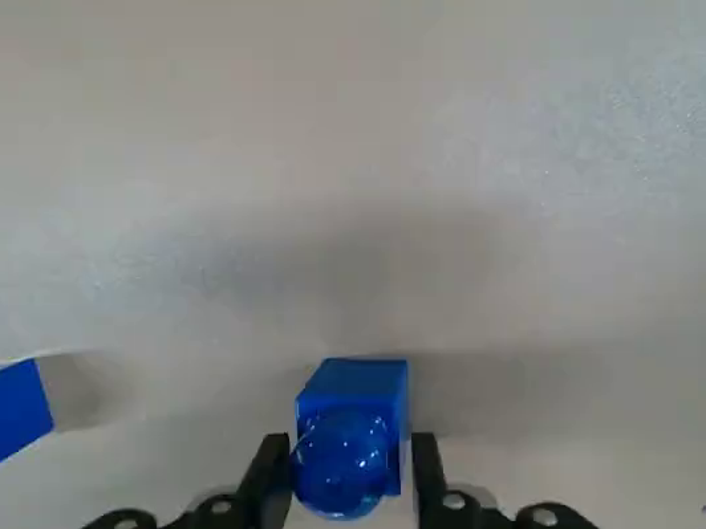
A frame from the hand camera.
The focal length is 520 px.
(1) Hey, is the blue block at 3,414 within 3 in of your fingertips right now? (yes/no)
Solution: no
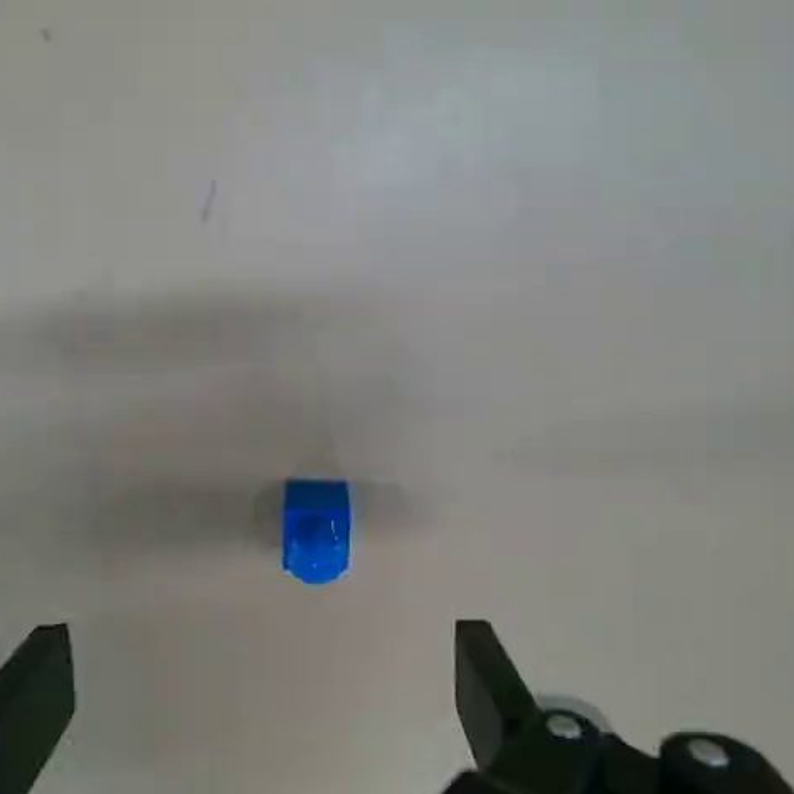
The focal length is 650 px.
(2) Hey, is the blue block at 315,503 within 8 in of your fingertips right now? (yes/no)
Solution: yes
